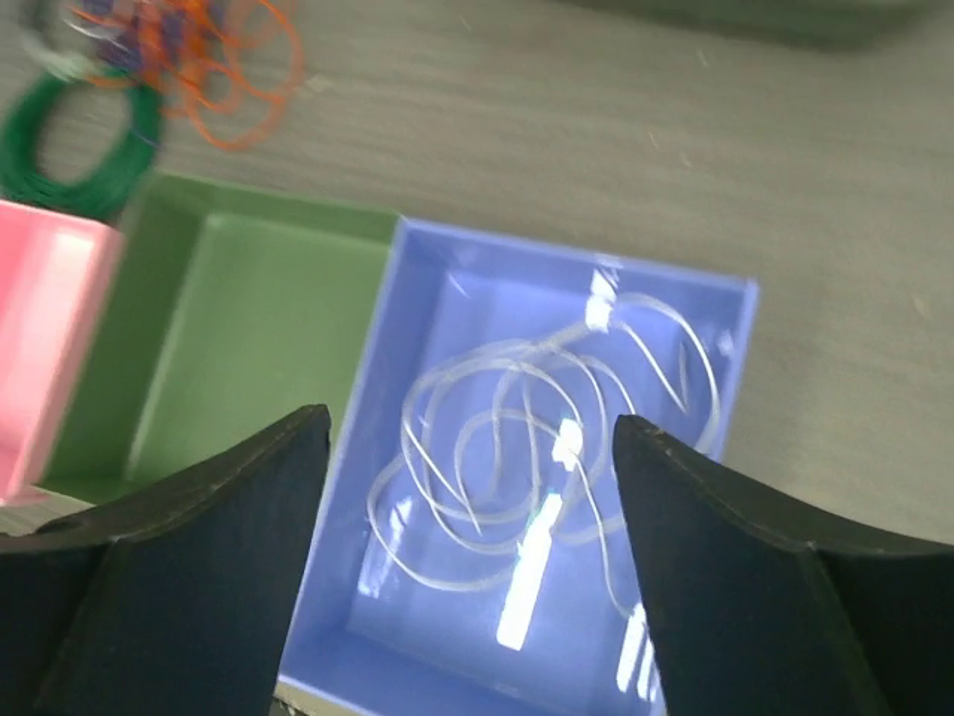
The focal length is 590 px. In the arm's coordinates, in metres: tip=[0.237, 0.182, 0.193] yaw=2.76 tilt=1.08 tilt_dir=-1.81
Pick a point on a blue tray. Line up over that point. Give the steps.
Blue tray: at (534, 645)
Spot straight below the gripper: (556, 448)
Offset right in the image: about -0.014 m
Offset up in the image: about -0.102 m
Image right, in the arm's axes = (cos(yaw), sin(yaw)) = (cos(2.76), sin(2.76)) = (-0.928, 0.372)
Image up, in the arm's axes = (-sin(yaw), cos(yaw)) = (-0.372, -0.928)
Move = offset right * image right + offset up * image up = -0.014 * (-0.928, 0.372) + (-0.102) * (-0.372, -0.928) = (0.051, 0.089) m
Target = tip + move = (0.237, 0.182) + (0.051, 0.089) = (0.288, 0.271) m
Length of the move = sqrt(0.051^2 + 0.089^2) = 0.103 m
Lined up to begin with (within 0.02 m)? 0.103 >= 0.02, so no
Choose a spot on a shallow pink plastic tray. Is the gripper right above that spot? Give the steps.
Shallow pink plastic tray: at (57, 260)
Spot straight below the gripper: (556, 448)
Offset right in the image: about -0.366 m
Offset up in the image: about 0.139 m
Image right, in the arm's axes = (cos(yaw), sin(yaw)) = (cos(2.76), sin(2.76)) = (-0.928, 0.372)
Image up, in the arm's axes = (-sin(yaw), cos(yaw)) = (-0.372, -0.928)
Move = offset right * image right + offset up * image up = -0.366 * (-0.928, 0.372) + 0.139 * (-0.372, -0.928) = (0.288, -0.265) m
Target = tip + move = (0.237, 0.182) + (0.288, -0.265) = (0.525, -0.083) m
Length of the move = sqrt(0.288^2 + (-0.265)^2) = 0.391 m
Lined up (within 0.02 m)? 0.391 >= 0.02, so no
